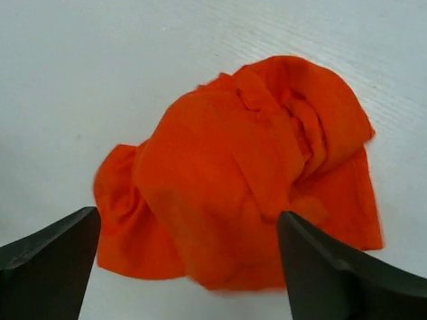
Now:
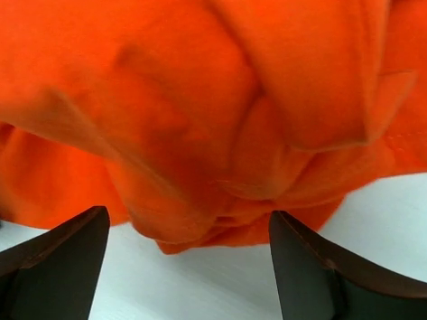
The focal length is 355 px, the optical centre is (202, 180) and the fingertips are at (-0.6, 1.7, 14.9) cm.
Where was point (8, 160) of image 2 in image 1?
[121, 236]
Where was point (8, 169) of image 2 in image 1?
[120, 241]
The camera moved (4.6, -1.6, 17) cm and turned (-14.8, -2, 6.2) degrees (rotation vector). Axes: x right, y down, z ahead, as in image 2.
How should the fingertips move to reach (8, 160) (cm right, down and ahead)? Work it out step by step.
Same point in image 1: (121, 236)
Lens distortion: small
Without the rotation = (121, 236) rotated by (14.8, 2, -6.2) degrees = (136, 151)
Disparity in x = 136 - 8 = 128 px
Pixels from centre = 136 - 202 = -66 px
Depth = (focal length * move right - pixels from centre * move ahead) / disparity = (355 * 4.6 - (-66) * 17) / 128 = (1633 - (-1122)) / 128 = 2755 / 128 = 21.5 cm
Right of the camera: about -11.9 cm
Down from the camera: about -1.2 cm
From the fingertips = (right, down, depth) - fingertips = (-11.9, -1.2, 21.5) - (-0.6, 1.7, 14.9) = (-11.3, -2.9, 6.6) cm
Would the fingertips close on that exact spot? no
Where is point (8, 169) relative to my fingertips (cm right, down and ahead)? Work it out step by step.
Same point in image 1: (120, 241)
Lens distortion: small
Without the rotation = (120, 241) rotated by (14.8, 2, -6.2) degrees = (136, 156)
Disparity in x = 136 - 8 = 128 px
Pixels from centre = 136 - 202 = -66 px
Depth = (focal length * move right - pixels from centre * move ahead) / disparity = (355 * 4.6 - (-66) * 17) / 128 = (1633 - (-1122)) / 128 = 2755 / 128 = 21.5 cm
Right of the camera: about -11.9 cm
Down from the camera: about -0.7 cm
From the fingertips = (right, down, depth) - fingertips = (-11.9, -0.7, 21.5) - (-0.6, 1.7, 14.9) = (-11.3, -2.4, 6.6) cm
Would the fingertips close on that exact spot? no
